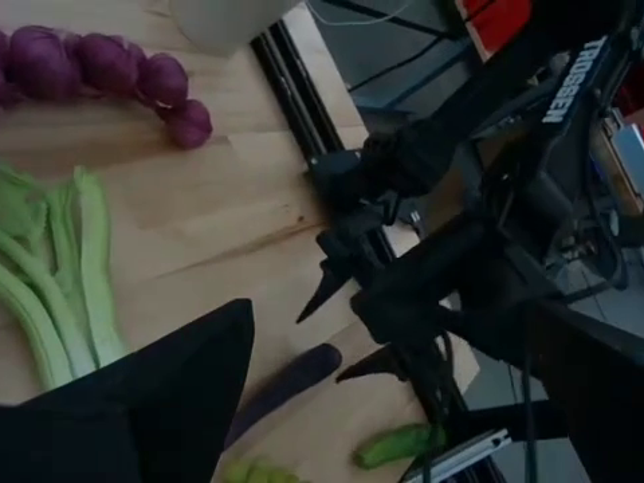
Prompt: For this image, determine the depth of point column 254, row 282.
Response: 49.5 centimeters

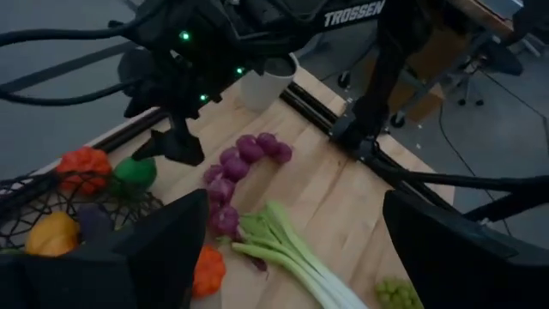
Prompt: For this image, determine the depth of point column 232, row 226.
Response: 46.9 centimeters

